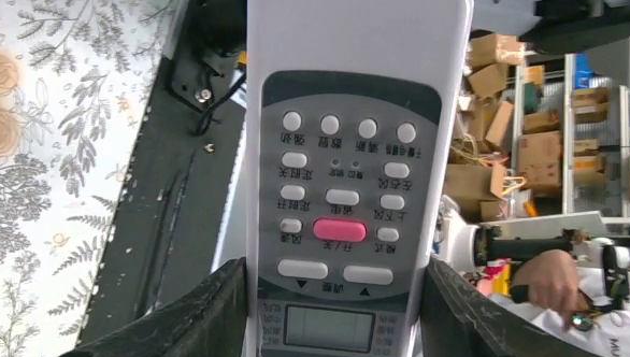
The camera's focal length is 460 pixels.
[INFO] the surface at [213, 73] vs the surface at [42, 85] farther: surface at [213, 73]
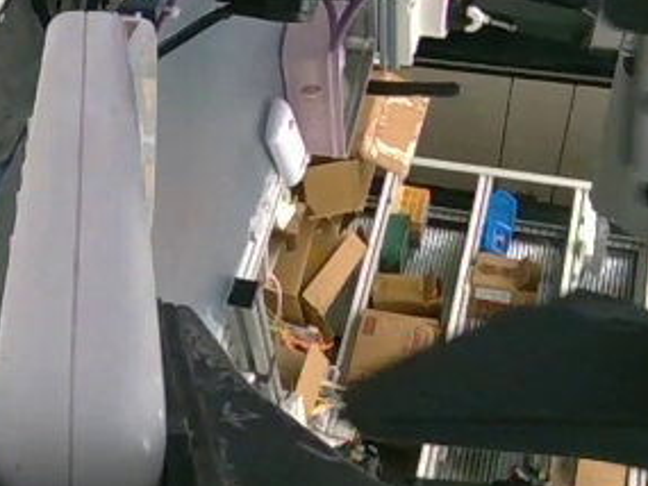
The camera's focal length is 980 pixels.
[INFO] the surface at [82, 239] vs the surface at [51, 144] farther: surface at [51, 144]
